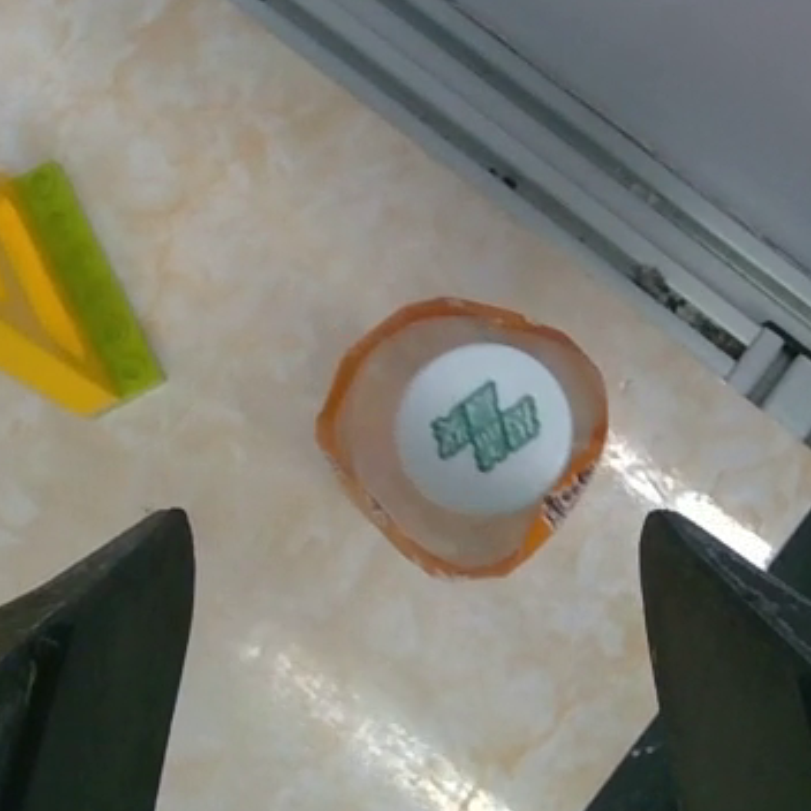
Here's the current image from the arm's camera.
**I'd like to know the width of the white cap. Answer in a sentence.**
The span of the white cap from edge to edge is 0.030 m.

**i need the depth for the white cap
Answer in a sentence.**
The estimated depth of the white cap from the camera is 0.165 m.

